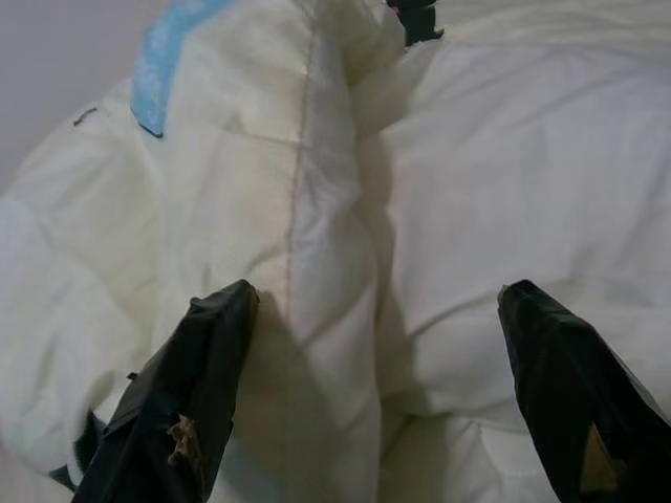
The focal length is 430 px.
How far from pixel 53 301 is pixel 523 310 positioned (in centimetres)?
21.3

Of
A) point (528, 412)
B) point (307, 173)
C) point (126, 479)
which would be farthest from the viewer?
point (307, 173)

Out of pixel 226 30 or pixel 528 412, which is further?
pixel 226 30

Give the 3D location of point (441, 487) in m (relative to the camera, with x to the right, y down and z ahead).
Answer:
(0.042, 0.094, 0.167)

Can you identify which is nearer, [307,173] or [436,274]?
[307,173]

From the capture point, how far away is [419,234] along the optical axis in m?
0.175

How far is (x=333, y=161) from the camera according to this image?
0.142 m

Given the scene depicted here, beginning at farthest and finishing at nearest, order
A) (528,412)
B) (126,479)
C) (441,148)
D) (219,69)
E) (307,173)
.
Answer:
(441,148)
(219,69)
(307,173)
(528,412)
(126,479)

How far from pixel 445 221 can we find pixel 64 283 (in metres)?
0.185

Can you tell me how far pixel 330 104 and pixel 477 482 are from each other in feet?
0.510

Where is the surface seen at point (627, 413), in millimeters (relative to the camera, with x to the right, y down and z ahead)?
(44, 25, 65)

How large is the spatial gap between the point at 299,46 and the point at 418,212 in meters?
0.082

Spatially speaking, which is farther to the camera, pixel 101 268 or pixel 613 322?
pixel 101 268

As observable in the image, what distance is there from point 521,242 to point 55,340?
8.14 inches

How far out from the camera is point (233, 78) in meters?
0.153

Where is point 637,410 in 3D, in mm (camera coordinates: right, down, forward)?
(46, 25, 65)

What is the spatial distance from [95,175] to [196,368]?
0.217 meters

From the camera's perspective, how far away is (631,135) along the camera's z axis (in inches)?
6.53

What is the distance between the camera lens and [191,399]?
2.79 inches

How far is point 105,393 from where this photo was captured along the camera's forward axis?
165mm

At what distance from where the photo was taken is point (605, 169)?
0.163m

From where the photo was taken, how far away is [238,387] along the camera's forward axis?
10.3cm

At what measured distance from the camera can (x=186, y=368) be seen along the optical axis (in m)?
0.075
